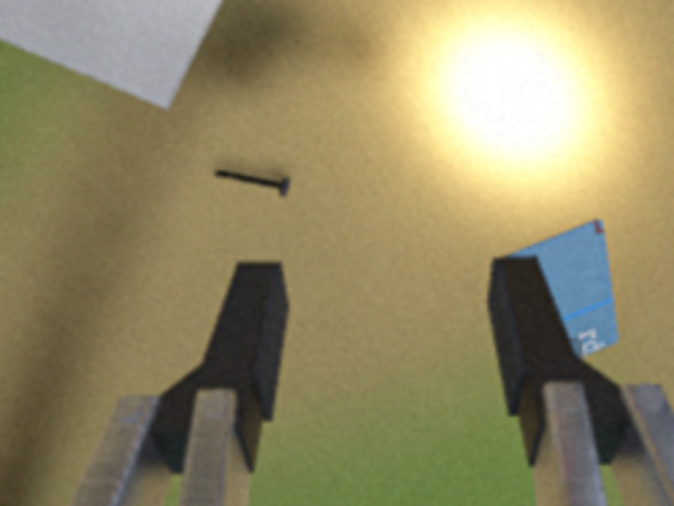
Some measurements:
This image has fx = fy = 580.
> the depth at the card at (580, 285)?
roughly 26.9 centimetres
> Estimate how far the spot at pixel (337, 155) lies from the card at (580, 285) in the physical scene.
roughly 14.0 centimetres
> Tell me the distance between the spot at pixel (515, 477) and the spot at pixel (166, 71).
roughly 32.0 centimetres
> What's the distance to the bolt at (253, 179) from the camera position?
roughly 20.5 centimetres
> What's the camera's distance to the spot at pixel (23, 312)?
roughly 23.1 centimetres
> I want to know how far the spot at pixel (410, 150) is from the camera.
roughly 21.1 centimetres
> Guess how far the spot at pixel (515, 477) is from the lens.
roughly 35.9 centimetres
